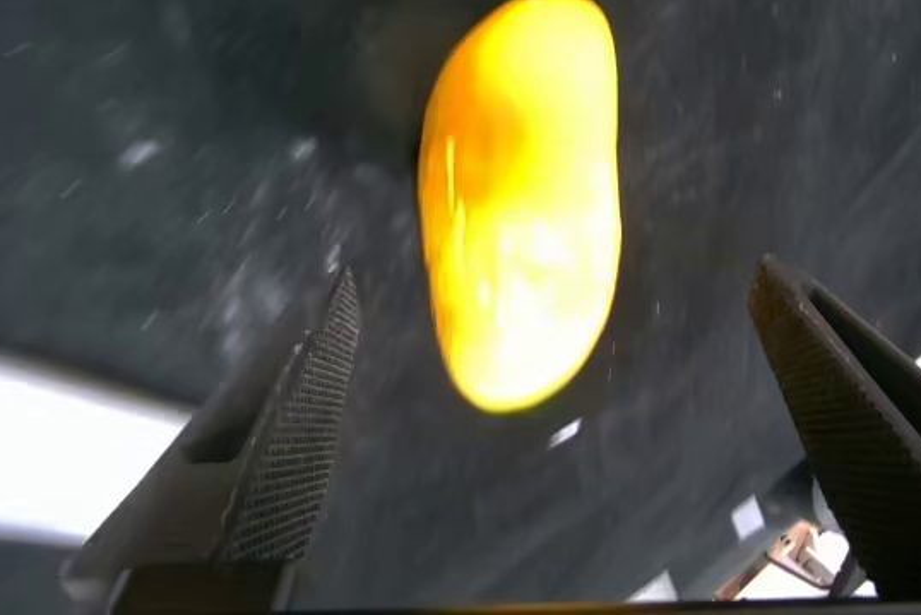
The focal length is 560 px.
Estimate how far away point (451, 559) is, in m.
0.256
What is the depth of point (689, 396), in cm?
31.4
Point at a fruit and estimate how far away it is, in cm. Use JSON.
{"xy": [521, 204], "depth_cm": 14.3}
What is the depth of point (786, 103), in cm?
25.0
